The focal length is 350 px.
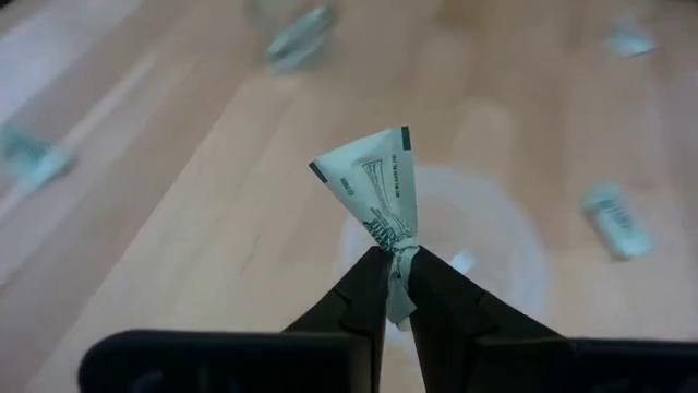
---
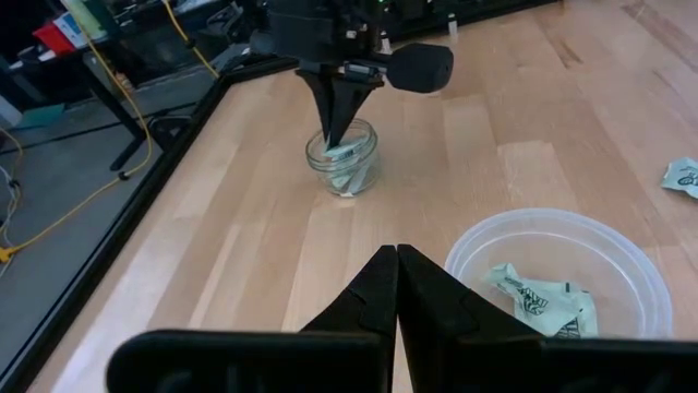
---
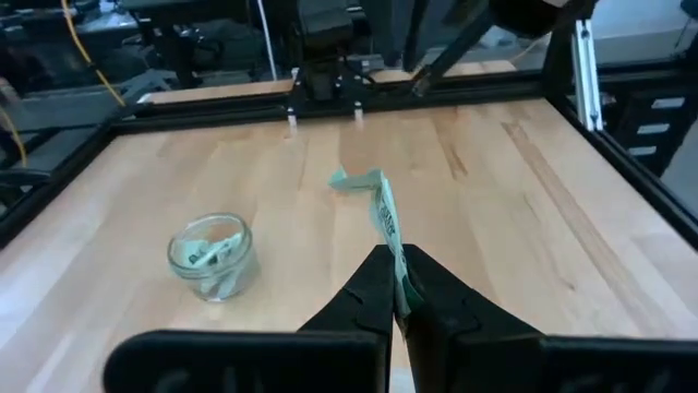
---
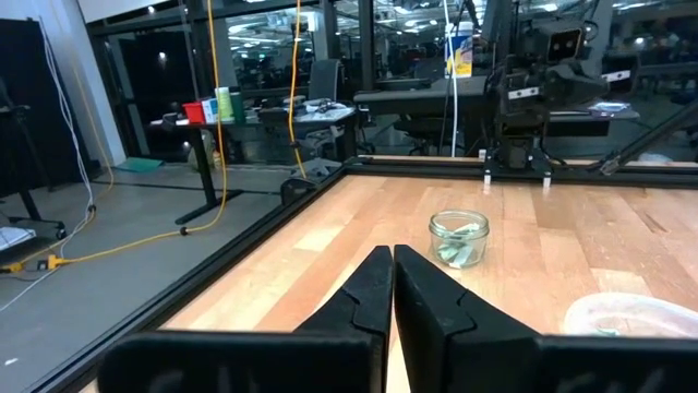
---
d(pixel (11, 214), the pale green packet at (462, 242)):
4114 mm
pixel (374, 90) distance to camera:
1178 mm
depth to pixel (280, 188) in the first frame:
254 mm
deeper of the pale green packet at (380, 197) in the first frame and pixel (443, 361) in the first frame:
The pale green packet at (380, 197) in the first frame
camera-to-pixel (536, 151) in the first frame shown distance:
297 mm
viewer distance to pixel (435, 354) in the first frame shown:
73 mm
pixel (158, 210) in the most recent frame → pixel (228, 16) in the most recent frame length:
2195 mm
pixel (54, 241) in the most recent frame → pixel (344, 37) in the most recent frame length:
3173 mm
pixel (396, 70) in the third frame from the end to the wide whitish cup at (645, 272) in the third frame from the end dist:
217 mm
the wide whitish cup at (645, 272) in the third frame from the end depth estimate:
174 mm
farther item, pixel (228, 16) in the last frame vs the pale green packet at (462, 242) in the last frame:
Pixel (228, 16) in the last frame
